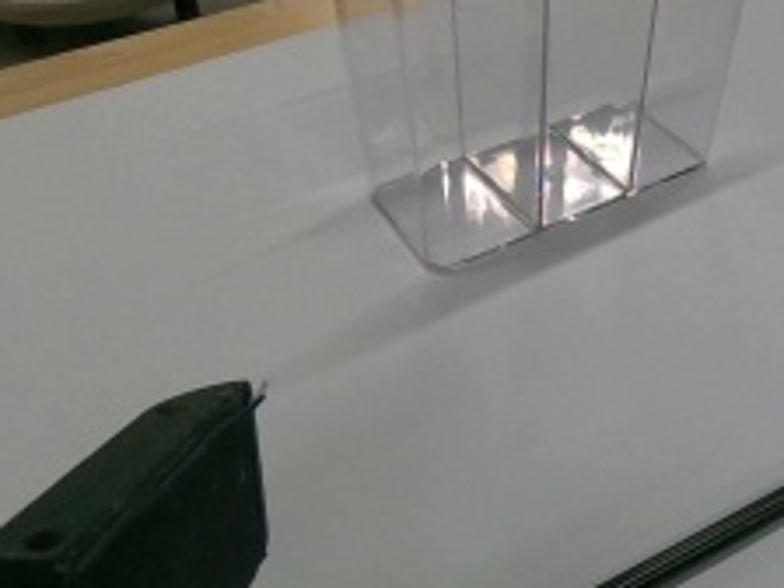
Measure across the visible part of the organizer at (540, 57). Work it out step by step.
Real size ≈ 13.1 cm
Opposite edges: (358, 110), (715, 110)
Size in the image = 715 - 358 = 357 px
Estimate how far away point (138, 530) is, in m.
0.068
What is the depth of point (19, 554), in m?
0.059
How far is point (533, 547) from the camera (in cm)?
19.6
